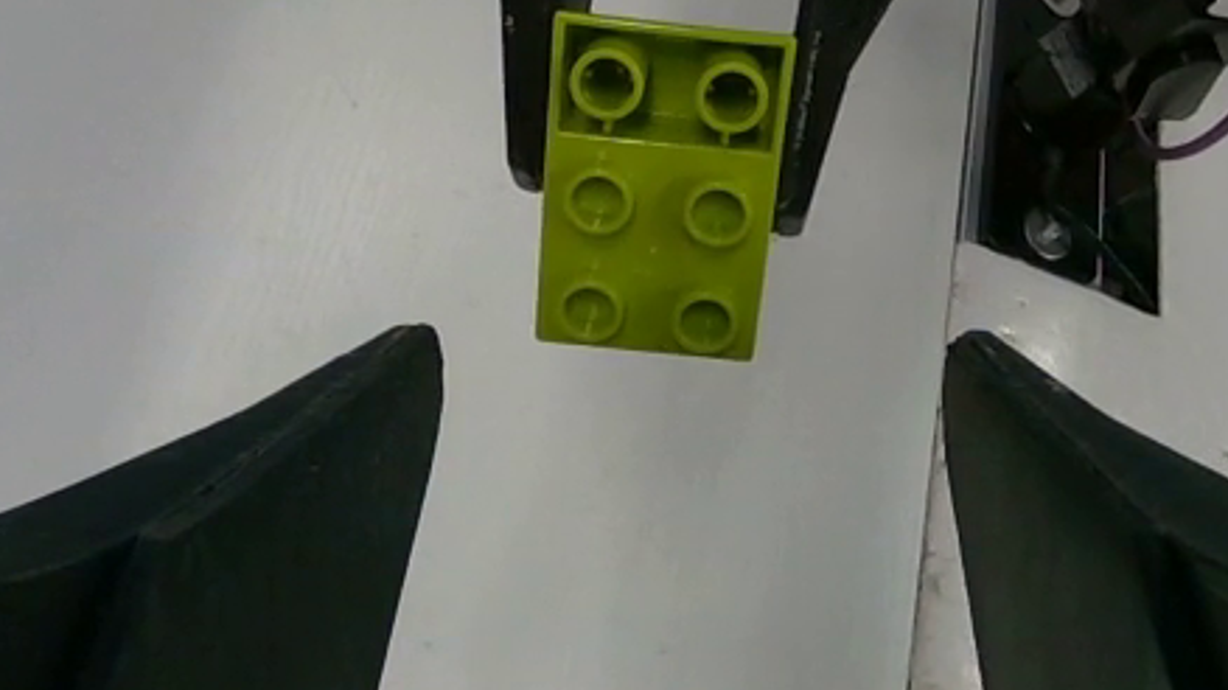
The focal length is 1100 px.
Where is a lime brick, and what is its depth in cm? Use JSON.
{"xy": [663, 110], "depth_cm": 14.7}
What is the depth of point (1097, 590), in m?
0.086
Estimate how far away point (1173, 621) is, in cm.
7.2
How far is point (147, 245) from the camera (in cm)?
39.9
